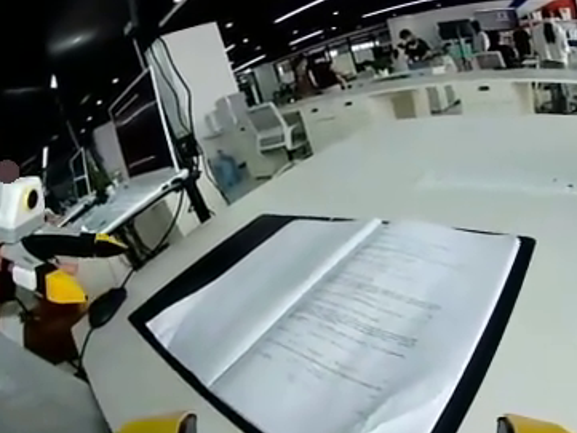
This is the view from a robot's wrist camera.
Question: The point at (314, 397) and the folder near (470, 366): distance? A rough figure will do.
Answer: Approximately 118 mm

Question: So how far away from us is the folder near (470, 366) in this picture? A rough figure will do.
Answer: Approximately 196 mm

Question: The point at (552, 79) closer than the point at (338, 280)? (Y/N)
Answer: N

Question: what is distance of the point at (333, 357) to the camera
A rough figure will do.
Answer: Approximately 251 mm

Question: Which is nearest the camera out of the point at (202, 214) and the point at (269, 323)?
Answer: The point at (269, 323)

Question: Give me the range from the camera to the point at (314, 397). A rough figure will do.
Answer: Approximately 221 mm

